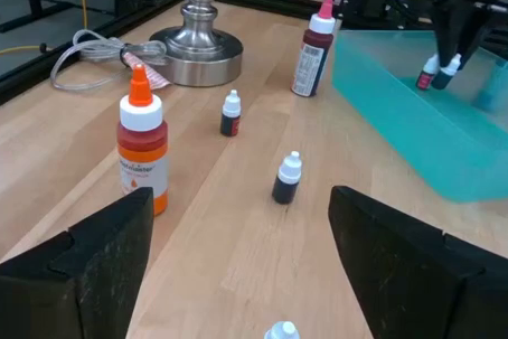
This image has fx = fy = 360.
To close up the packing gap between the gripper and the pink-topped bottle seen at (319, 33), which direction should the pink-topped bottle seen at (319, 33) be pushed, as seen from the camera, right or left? left
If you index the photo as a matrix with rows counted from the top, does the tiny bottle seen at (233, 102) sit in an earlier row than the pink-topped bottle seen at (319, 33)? no
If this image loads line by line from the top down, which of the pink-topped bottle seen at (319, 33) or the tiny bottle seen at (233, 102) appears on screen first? the pink-topped bottle
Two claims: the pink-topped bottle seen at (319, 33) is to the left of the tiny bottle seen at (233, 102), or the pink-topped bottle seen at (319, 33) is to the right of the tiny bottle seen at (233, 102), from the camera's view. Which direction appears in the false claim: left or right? left
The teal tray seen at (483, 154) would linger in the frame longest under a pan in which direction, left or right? right
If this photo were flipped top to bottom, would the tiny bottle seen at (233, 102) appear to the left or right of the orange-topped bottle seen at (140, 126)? right
